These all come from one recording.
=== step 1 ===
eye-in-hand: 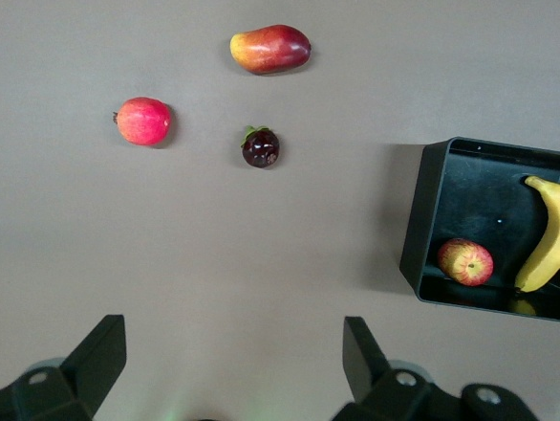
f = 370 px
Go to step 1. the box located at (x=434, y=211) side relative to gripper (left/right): right
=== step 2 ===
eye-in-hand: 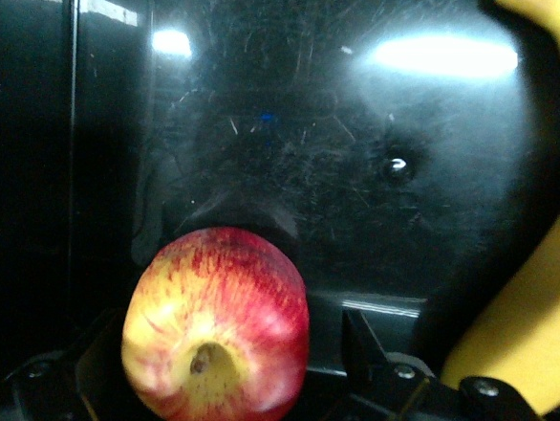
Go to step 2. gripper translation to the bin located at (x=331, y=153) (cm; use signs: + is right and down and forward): [+4.3, -8.0, +0.7]
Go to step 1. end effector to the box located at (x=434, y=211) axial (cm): 35.8
